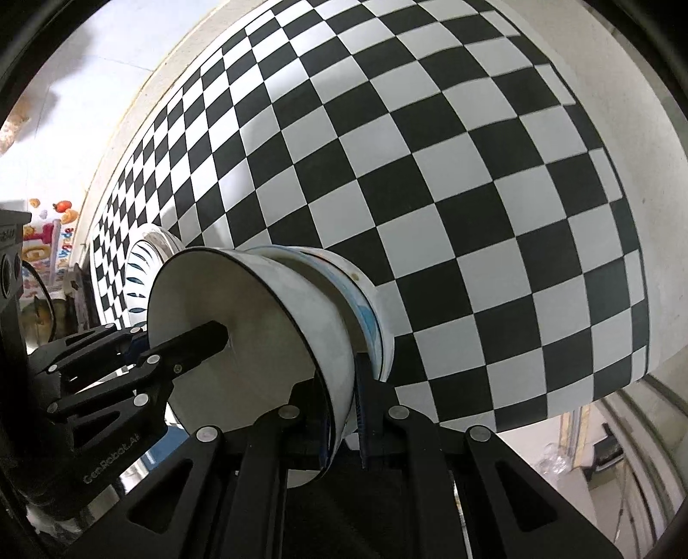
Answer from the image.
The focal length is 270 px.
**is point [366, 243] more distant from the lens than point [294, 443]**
yes

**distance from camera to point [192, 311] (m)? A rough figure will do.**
0.12

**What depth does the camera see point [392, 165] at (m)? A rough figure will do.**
0.15

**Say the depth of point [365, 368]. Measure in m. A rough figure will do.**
0.10

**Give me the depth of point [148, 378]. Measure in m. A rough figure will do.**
0.08

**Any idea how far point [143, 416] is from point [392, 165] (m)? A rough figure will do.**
0.19

